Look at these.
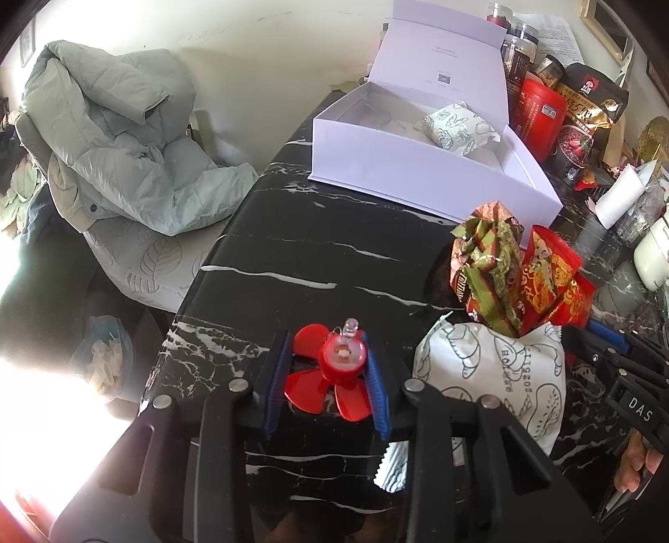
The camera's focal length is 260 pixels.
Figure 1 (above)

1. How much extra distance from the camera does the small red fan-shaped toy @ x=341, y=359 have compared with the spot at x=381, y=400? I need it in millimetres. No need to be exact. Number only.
25
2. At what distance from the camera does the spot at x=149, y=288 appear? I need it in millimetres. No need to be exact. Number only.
467
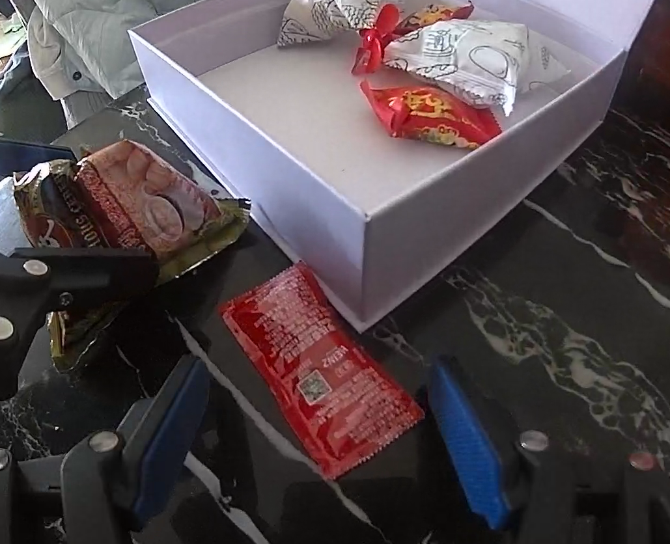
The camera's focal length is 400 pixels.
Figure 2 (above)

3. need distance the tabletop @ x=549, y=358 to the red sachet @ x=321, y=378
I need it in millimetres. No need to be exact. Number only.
86
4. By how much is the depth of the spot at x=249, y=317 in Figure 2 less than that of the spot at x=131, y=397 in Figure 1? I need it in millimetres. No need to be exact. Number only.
460
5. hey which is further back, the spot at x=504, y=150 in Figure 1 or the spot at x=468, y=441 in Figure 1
spot at x=504, y=150 in Figure 1
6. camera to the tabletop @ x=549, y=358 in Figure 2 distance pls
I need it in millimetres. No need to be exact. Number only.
134
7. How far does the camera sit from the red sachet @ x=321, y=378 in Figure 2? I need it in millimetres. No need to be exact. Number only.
130
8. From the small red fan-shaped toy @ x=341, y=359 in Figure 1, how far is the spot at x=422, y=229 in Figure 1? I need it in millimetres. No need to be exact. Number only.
134
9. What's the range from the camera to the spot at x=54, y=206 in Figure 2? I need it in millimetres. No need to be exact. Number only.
114
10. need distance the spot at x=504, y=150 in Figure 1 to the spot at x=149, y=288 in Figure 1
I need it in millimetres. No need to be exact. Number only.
705
